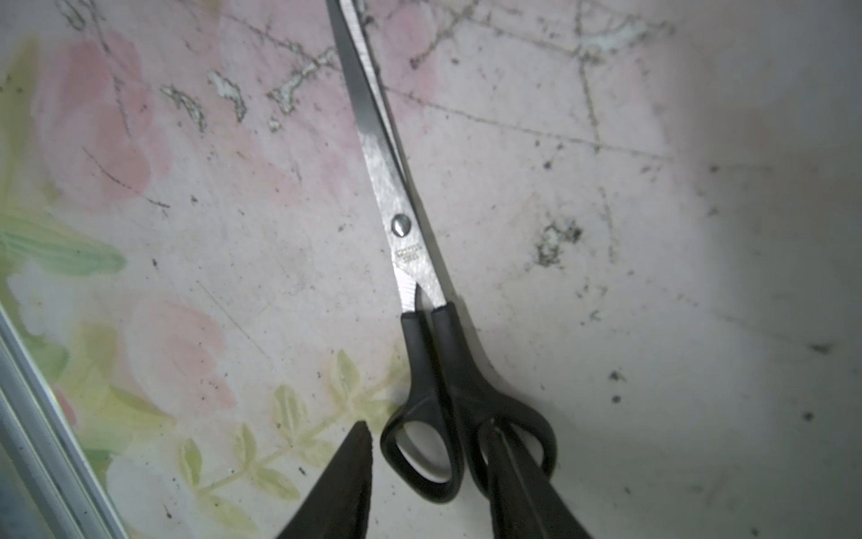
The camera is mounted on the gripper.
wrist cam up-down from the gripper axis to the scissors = Up by 1.0 centimeters
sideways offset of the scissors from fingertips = Right by 0.8 centimeters
